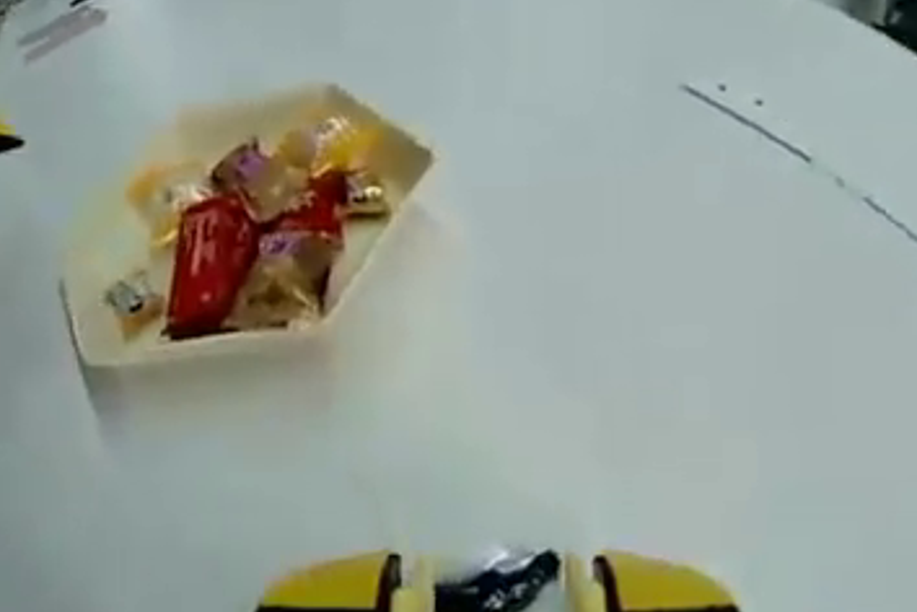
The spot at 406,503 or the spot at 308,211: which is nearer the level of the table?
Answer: The spot at 406,503.
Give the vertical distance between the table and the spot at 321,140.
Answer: 1.5 in.
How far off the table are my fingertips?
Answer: 2.4 in.
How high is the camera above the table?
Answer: 7.7 in.
